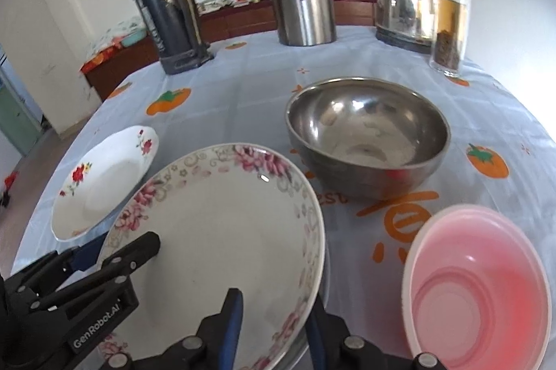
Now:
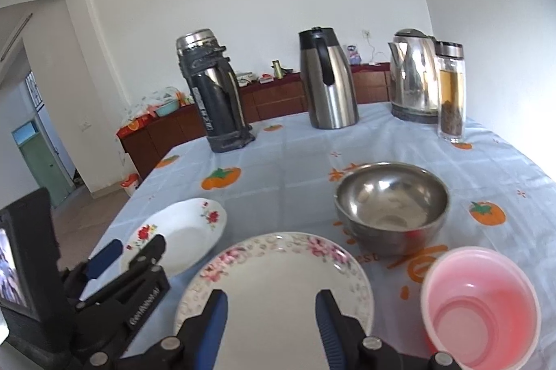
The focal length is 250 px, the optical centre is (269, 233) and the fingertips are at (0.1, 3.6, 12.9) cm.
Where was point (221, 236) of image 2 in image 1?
[149, 168]
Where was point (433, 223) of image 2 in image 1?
[424, 163]
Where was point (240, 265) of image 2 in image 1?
[160, 202]
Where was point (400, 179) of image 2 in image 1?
[381, 99]
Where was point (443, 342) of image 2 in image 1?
[423, 327]
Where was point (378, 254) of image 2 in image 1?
[345, 194]
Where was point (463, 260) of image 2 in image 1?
[464, 223]
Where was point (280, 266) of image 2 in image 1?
[203, 194]
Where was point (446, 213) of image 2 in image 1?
[443, 153]
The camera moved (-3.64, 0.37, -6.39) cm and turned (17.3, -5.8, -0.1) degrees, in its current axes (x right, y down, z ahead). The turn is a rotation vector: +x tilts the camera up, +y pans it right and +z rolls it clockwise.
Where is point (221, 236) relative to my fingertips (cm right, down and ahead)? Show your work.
Match in image 1: (149, 168)
Lens distortion: too large to triangulate
Depth by eye ≈ 35.0 cm
Right of the camera = (x - centre x) × depth / focal length = (221 - 269) × 35.0 / 250 = -6.7 cm
Down from the camera = (y - centre y) × depth / focal length = (236 - 233) × 35.0 / 250 = 0.4 cm
Offset = (right, down, depth) - fingertips = (-6.7, 0.4, 35.0) - (0.1, 3.6, 12.9) = (-6.8, -3.2, 22.1) cm
If I closed now, would that point be between the fingertips? no
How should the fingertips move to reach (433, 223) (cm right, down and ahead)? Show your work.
Match in image 1: (424, 163)
Lens distortion: too large to triangulate
Depth by eye ≈ 18.7 cm
Right of the camera ≈ 14.5 cm
Down from the camera ≈ -0.9 cm
Offset = (right, down, depth) - fingertips = (14.5, -0.9, 18.7) - (0.1, 3.6, 12.9) = (14.4, -4.5, 5.8) cm
If I closed now, would that point be between the fingertips? no
